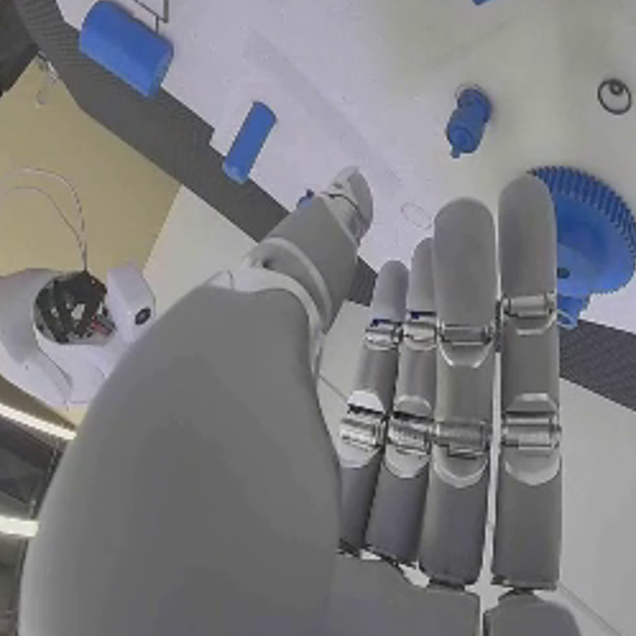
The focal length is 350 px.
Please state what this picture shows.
The picture shows a grey robotic hand with jointed fingers extended over a pale work surface on which several blue parts are placed.
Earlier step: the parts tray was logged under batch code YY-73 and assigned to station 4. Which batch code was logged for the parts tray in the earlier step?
Batch code YY-73.
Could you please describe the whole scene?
A grey mechanical hand occupies much of the foreground, with its fingers pointing towards a light-coloured surface that has a dark edge. Blue objects, including cylindrical pieces and a round toothed part, are spread across the surface. At the left, a white piece of equipment with a dark section and thin wires is visible.
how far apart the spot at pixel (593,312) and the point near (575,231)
9.6 centimetres
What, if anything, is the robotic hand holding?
The hand does not appear to be holding anything.
